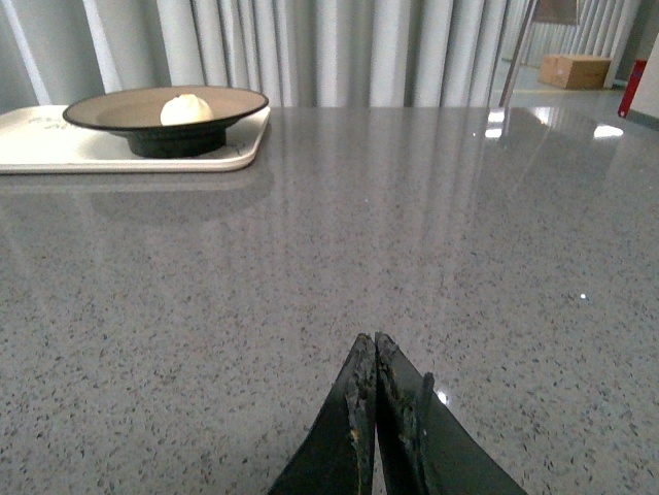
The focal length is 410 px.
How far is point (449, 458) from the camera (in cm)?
6.2
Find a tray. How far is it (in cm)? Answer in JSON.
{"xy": [39, 143], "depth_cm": 50.0}
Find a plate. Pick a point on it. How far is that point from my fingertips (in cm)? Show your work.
Where the fingertips would meet: pixel (362, 344), depth ~ 10.0 cm
Plate: pixel (129, 113), depth ~ 50.6 cm
Forward = object depth - fingertip depth = 50.6 - 10.0 = 40.6 cm
Right of the fingertips ~ -25.7 cm
Down from the fingertips ~ -19.4 cm
Distance = sqrt(forward**2 + right**2 + down**2) = sqrt(40.6**2 + (-25.7)**2 + (-19.4)**2) = 51.8 cm
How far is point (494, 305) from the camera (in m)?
0.240
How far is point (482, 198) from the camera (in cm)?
37.6
